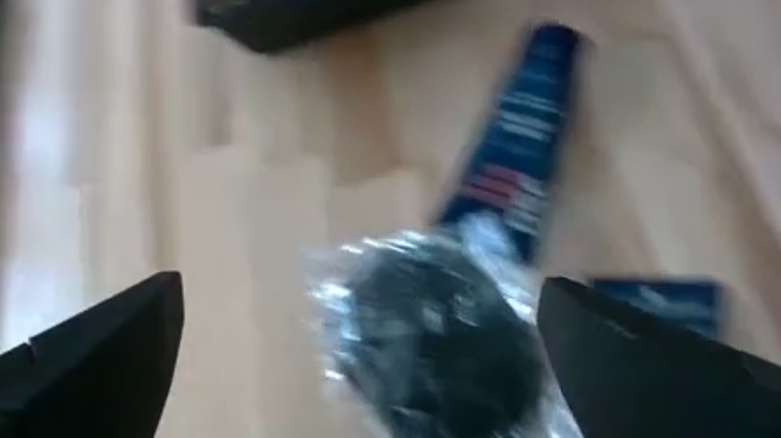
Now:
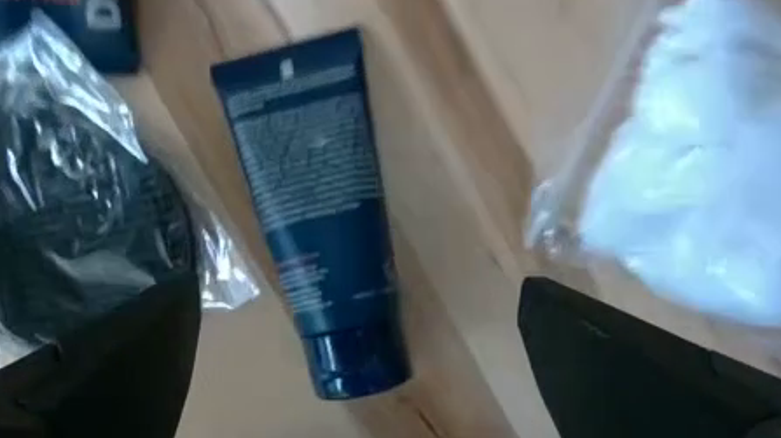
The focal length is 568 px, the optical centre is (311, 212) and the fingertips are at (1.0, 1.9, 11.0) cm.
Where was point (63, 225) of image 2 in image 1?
[441, 353]
